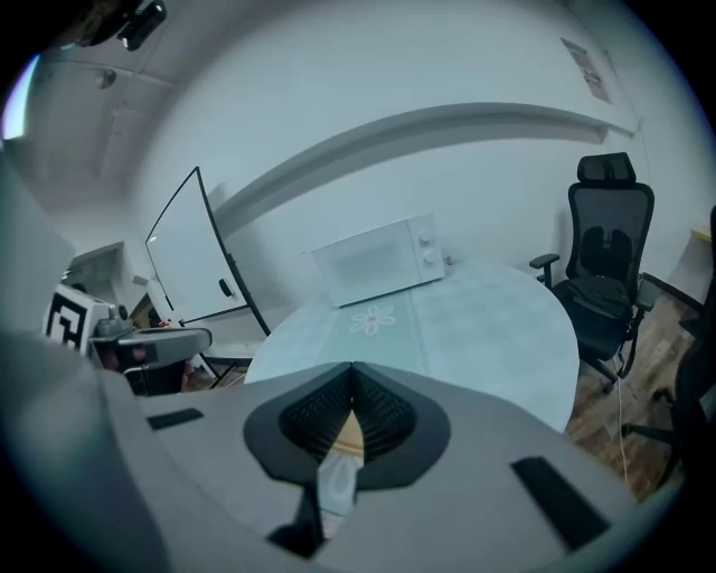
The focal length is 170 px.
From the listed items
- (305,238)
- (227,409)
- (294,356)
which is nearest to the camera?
(227,409)

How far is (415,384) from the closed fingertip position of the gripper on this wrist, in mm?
49

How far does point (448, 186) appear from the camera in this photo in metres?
0.77

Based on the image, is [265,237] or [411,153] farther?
[265,237]

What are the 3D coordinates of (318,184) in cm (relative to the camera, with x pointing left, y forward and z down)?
(22.7, 88.3, -56.5)

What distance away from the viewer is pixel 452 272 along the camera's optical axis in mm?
646

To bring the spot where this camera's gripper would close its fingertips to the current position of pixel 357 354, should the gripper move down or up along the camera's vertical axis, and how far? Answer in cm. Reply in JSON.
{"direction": "down", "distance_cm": 13.0}

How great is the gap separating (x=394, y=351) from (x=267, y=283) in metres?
1.14

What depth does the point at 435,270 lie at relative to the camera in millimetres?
591

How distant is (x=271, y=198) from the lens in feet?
3.14

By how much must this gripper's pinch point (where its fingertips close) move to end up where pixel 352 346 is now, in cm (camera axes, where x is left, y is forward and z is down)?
(0.6, 33.4, 12.2)

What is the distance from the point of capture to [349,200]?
0.89 meters

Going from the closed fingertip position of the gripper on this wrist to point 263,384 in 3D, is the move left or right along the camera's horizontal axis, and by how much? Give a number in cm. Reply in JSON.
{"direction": "left", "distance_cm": 3.6}

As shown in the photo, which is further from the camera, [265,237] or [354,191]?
[265,237]

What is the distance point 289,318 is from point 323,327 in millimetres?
273

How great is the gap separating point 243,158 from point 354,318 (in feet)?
3.52

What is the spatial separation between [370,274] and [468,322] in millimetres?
358

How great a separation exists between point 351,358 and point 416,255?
0.41 m

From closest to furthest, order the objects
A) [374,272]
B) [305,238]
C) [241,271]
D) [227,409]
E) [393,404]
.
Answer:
[227,409] < [393,404] < [374,272] < [305,238] < [241,271]

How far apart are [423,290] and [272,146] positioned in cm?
102.7

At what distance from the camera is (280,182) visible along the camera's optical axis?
2.988 feet

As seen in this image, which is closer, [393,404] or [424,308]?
[393,404]

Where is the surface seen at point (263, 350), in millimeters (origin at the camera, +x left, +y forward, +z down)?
(347, 551, 254)

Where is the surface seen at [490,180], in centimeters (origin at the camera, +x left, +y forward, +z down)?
(-73.2, 70.5, -55.8)

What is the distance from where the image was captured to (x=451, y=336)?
0.35 meters

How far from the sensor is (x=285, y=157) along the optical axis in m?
0.71

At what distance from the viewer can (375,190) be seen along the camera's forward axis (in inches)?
33.47
